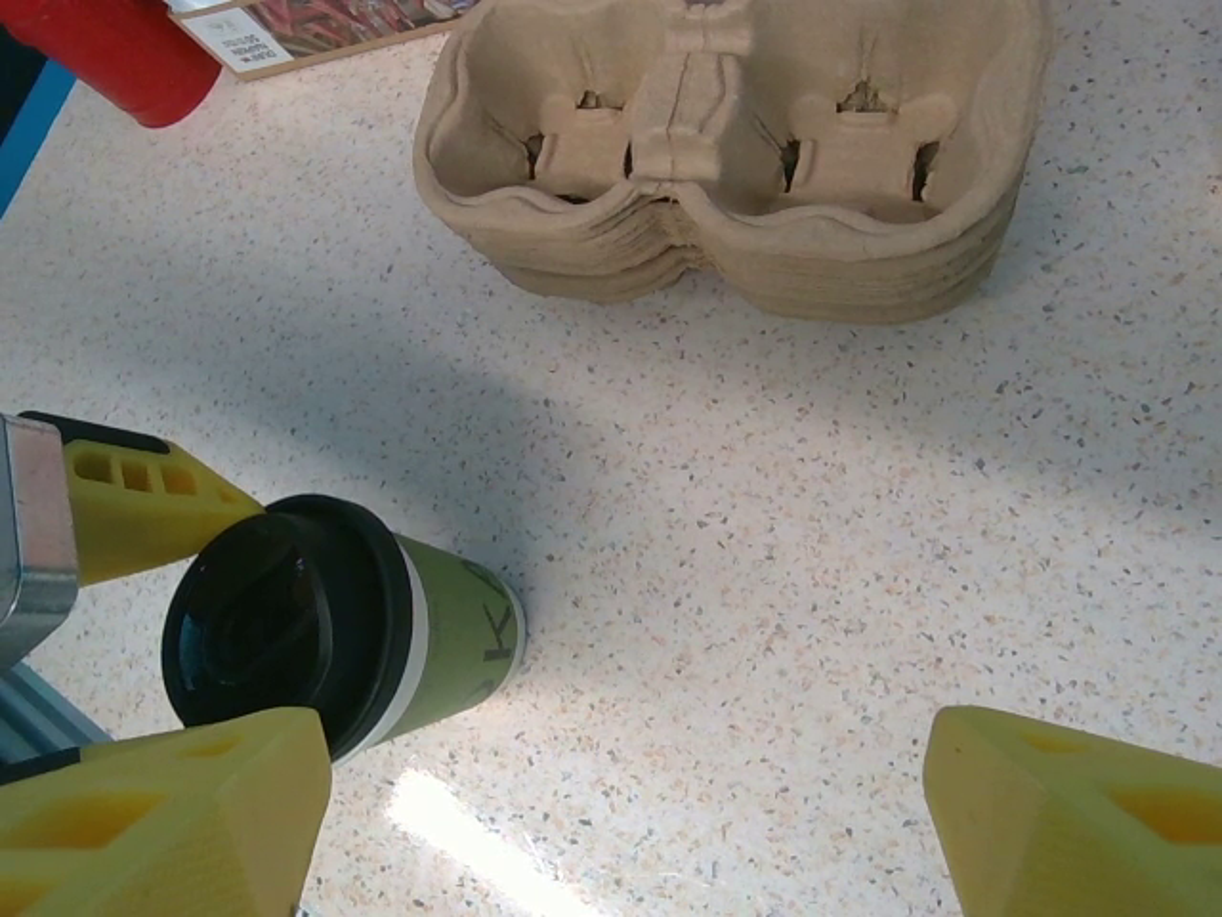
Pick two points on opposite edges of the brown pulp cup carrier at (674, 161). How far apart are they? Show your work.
Real size ≈ 20.7 cm
Edge pixels: (415, 161), (1024, 161)
Apparent size = 1024 - 415 = 609 px
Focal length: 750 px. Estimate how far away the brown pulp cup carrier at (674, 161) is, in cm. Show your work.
Depth = focal length · real size / apparent size = 750 · 20.7 / 609 = 25.5 cm
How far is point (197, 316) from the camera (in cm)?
46.6
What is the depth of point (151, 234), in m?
0.504
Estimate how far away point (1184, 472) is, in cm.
25.9
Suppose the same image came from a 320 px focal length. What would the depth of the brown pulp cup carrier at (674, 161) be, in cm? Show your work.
Depth = focal length · real size / apparent size = 320 · 20.7 / 609 = 10.9 cm
